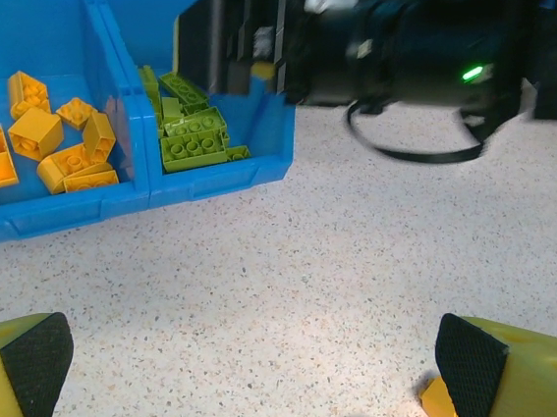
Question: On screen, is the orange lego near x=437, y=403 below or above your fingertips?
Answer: below

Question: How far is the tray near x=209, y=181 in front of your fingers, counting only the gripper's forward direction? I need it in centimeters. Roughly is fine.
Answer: approximately 26 cm

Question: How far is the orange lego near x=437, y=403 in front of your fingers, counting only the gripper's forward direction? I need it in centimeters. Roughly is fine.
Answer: approximately 15 cm

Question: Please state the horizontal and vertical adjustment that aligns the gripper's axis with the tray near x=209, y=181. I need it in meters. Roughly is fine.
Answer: 0.04 m left, then 0.08 m down

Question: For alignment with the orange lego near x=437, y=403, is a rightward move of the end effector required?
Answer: yes

